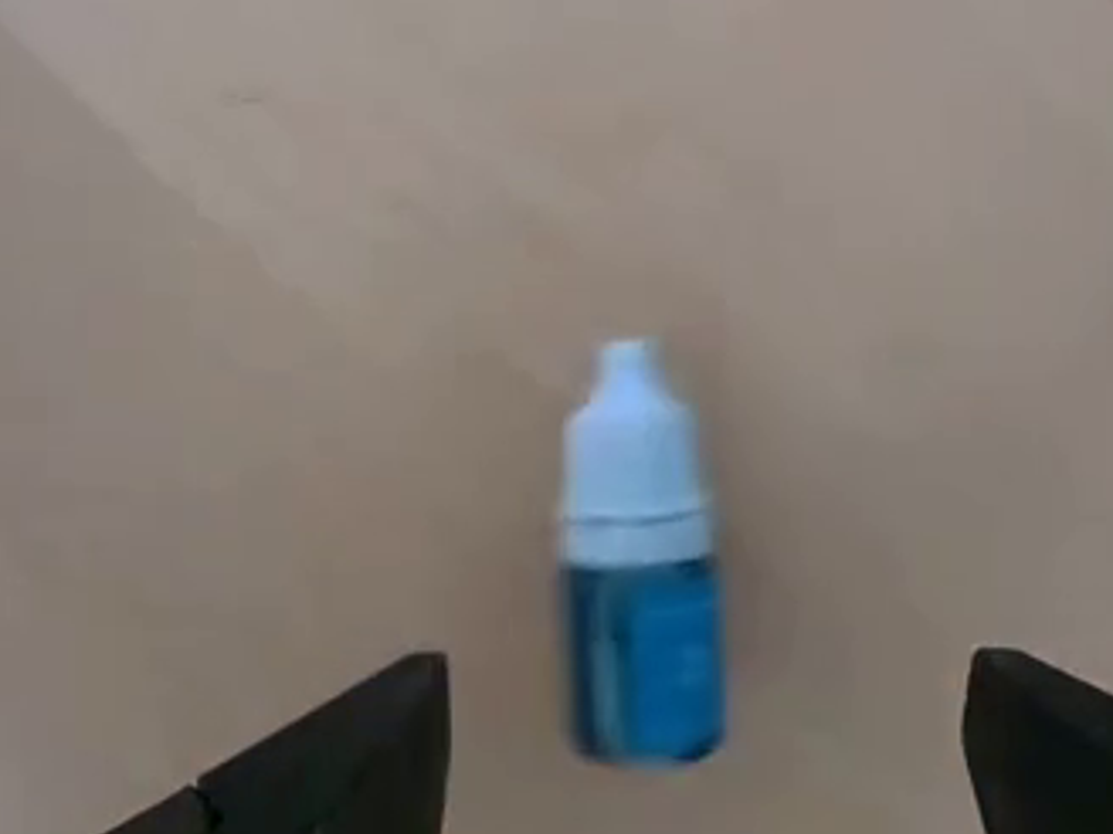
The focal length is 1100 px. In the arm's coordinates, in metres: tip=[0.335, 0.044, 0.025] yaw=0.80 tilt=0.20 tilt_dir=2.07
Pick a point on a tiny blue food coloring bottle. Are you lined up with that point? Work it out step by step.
Tiny blue food coloring bottle: at (639, 615)
Spot straight below the gripper: (650, 638)
Error right in the image ≈ -0.001 m
Error up in the image ≈ 0.003 m
Image right, in the arm's axes = (cos(yaw), sin(yaw)) = (cos(0.80), sin(0.80)) = (0.697, 0.717)
Image up, in the arm's axes = (-sin(yaw), cos(yaw)) = (-0.717, 0.697)
Move = error right × image right + error up × image up = -0.001 × (0.697, 0.717) + 0.003 × (-0.717, 0.697) = (-0.003, 0.001) m
Target = tip + move = (0.335, 0.044) + (-0.003, 0.001) = (0.332, 0.045) m
Length of the move = √((-0.003)² + 0.001²) = 0.003 m
Lined up (within 0.02 m)? 0.003 < 0.02, so yes
